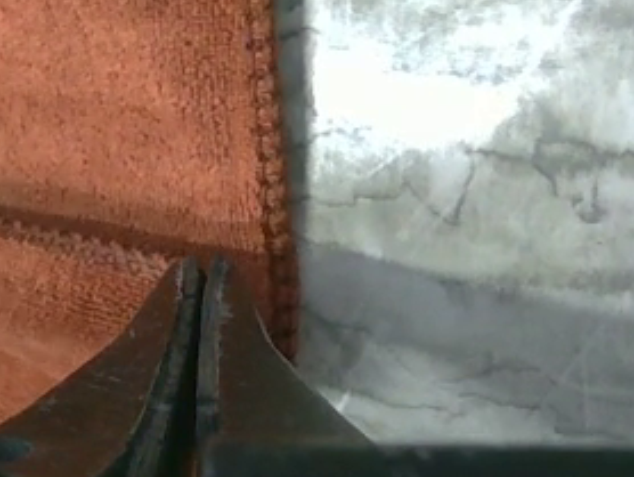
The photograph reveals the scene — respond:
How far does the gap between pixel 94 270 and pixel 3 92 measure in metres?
0.044

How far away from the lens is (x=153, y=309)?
0.120 meters

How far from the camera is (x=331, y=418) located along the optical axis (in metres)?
0.087

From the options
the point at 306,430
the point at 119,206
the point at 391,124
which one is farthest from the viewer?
the point at 119,206

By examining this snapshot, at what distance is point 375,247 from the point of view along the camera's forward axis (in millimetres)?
151

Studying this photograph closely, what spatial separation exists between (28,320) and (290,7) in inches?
3.37

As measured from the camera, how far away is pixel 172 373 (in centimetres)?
9.8

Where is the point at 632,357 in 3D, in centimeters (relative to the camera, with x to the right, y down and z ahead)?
(4.5, 1.7, 13.4)

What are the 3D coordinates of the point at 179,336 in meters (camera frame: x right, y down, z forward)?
(-0.017, 0.012, 0.109)

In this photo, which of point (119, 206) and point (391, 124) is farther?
point (119, 206)

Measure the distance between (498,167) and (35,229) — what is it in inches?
3.87

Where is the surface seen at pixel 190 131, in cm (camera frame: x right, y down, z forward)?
(-2.3, -1.9, 15.8)

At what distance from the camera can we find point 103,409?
3.37 inches

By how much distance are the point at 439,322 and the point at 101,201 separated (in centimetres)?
7.1

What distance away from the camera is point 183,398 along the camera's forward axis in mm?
97

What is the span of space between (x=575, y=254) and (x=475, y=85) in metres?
0.028

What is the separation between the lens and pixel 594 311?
13.5cm

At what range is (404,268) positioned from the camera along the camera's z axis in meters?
0.150

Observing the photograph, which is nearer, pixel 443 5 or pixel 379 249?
pixel 443 5

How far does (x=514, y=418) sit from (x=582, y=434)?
0.011 m

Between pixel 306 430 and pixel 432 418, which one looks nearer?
pixel 306 430

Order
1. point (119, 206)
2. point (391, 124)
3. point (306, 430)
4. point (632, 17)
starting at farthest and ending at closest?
point (119, 206) > point (391, 124) > point (632, 17) > point (306, 430)

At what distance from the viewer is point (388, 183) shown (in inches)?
5.73
